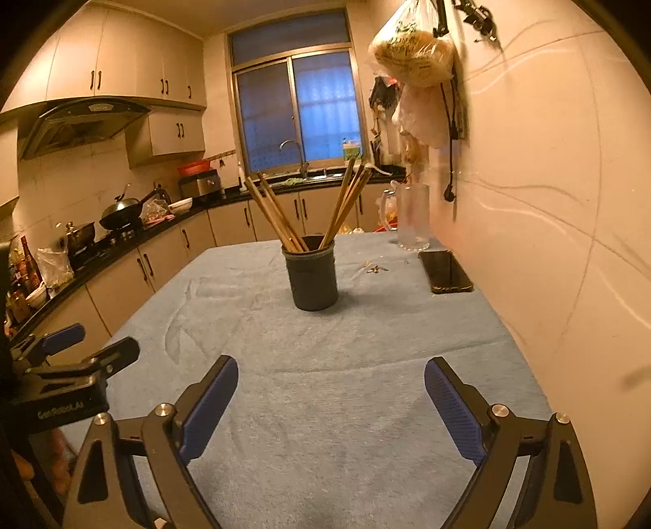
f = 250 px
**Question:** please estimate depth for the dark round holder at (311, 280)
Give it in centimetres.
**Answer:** About 36.7 cm.

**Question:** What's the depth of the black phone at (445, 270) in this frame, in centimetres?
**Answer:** About 44.0 cm.

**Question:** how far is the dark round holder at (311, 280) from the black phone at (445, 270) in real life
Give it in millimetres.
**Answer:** About 259 mm.

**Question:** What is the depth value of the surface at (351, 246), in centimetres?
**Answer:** About 61.2 cm.

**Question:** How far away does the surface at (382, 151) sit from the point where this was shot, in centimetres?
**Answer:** About 171.2 cm.

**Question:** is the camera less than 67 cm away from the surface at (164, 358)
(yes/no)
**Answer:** Yes.

